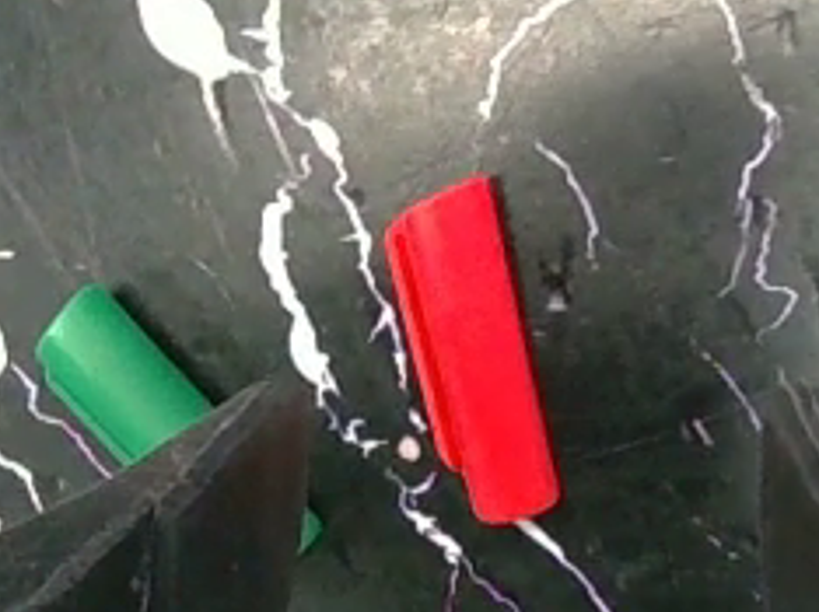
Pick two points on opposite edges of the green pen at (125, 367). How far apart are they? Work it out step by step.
Actual span ≈ 1.3 cm
Endpoints: (75, 412), (153, 342)
Span in the image = √((153 - 75)² + (412 - 342)²) = 105 px
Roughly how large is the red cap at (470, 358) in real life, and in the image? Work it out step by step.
Actual span ≈ 4.1 cm
Endpoints: (437, 197), (505, 523)
Span in the image = √((505 - 437)² + (523 - 197)²) = 333 px
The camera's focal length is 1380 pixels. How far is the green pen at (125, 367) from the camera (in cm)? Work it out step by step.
Distance from the camera = focal length × actual span / span in the image = 1380 × 1.3 / 105 = 17.1 cm
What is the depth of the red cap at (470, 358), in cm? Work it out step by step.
Distance from the camera = focal length × actual span / span in the image = 1380 × 4.1 / 333 = 17.0 cm
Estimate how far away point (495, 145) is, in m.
0.17
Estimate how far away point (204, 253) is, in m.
0.17
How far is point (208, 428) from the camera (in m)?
0.12
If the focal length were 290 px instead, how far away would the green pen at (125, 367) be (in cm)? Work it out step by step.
Distance from the camera = focal length × actual span / span in the image = 290 × 1.3 / 105 = 3.6 cm
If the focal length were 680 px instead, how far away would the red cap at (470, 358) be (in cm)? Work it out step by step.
Distance from the camera = focal length × actual span / span in the image = 680 × 4.1 / 333 = 8.4 cm
